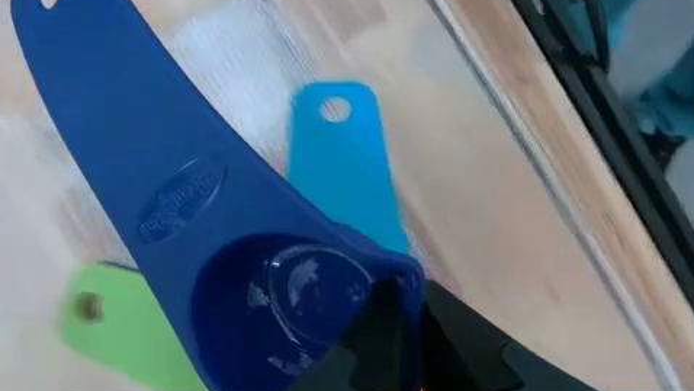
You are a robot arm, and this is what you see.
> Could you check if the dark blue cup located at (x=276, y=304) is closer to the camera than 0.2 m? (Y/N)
Y
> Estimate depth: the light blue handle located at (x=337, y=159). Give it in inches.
roughly 8 in
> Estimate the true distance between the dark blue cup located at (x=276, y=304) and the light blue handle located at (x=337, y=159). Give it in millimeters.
roughly 104 mm
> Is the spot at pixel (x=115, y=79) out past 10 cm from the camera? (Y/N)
Y
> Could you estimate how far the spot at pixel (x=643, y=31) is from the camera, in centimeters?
roughly 23 cm
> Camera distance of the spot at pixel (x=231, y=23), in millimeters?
roughly 224 mm
